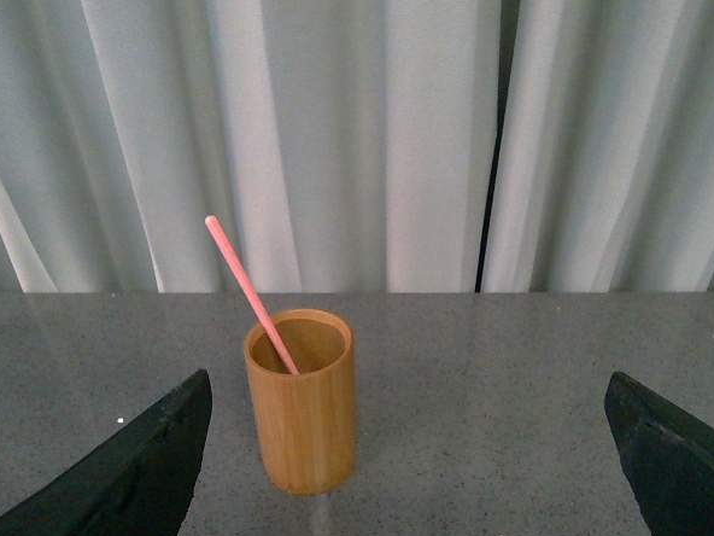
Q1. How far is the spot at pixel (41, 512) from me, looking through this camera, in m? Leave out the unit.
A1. 0.063

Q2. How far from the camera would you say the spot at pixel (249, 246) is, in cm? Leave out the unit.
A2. 63.4

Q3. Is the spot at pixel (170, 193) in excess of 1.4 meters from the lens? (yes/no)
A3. No

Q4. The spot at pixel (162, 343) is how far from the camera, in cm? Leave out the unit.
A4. 55.7

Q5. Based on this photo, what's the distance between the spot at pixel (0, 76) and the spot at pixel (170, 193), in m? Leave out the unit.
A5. 0.205

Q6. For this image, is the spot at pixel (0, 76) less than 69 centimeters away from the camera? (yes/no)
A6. Yes

